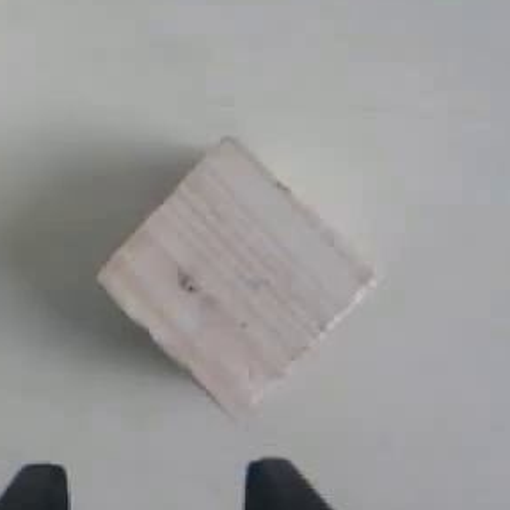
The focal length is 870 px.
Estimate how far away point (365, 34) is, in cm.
24.9
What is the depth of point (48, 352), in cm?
27.6
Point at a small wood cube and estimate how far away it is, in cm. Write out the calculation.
Pixel: (233, 274)
Opposite edges: (161, 207), (307, 347)
Apparent span = √((307 − 161)² + (347 − 207)²) = 202 px
Real span ≈ 4.9 cm
Depth = focal length × real span ÷ apparent span = 870 × 4.9 ÷ 202 = 21.1 cm
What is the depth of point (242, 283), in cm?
21.0
